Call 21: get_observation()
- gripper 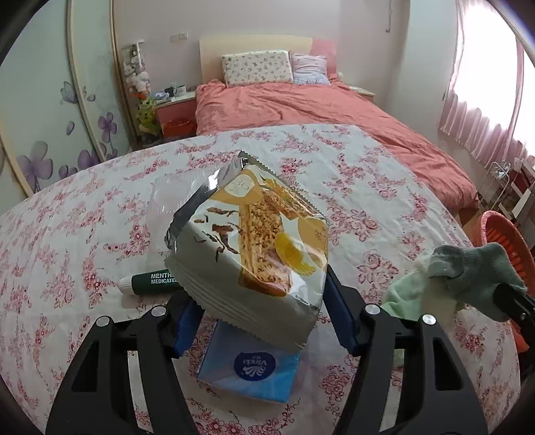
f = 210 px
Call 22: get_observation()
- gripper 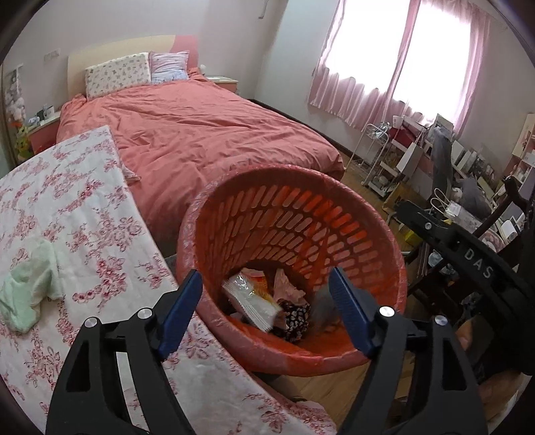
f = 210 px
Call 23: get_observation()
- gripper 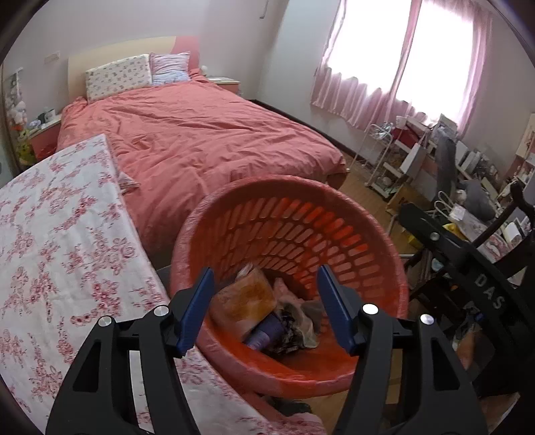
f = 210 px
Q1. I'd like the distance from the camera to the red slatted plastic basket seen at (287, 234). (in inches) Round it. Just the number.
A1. 14

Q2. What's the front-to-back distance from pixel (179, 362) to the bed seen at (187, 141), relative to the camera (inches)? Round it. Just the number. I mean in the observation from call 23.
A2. 27

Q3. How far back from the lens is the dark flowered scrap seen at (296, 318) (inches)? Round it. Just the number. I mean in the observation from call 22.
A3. 13

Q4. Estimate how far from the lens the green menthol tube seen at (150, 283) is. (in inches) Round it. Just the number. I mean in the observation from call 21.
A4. 5

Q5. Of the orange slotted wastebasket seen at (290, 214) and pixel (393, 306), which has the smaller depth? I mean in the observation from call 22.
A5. pixel (393, 306)

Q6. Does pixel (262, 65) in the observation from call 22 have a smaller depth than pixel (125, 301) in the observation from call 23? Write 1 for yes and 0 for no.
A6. 0

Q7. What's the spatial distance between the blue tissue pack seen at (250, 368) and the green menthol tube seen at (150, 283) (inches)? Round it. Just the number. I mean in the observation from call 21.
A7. 4

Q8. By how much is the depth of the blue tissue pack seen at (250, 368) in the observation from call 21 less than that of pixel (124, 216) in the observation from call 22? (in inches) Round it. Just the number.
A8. 3

